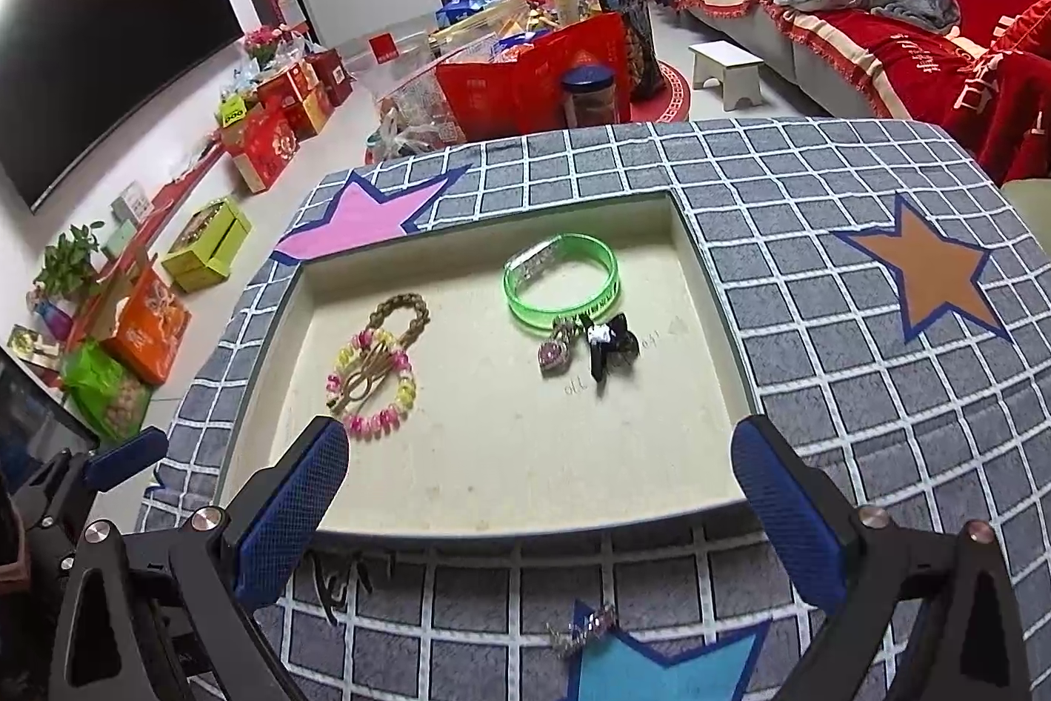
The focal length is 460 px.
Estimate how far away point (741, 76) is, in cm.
141.8
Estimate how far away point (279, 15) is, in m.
2.600
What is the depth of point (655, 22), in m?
2.474
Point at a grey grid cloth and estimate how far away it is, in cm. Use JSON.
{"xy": [861, 408], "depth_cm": 19.6}
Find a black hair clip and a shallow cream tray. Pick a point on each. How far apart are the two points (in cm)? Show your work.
Black hair clip: at (609, 339), depth ~ 24.3 cm
Shallow cream tray: at (503, 449), depth ~ 22.8 cm
Difference in the image plane ~ 8.0 cm
Depth difference = 24.3 - 22.8 = 1.5 cm
Total distance = sqrt(difference in the image plane**2 + depth difference**2) = sqrt(8.0**2 + 1.5**2) = 8.1 cm
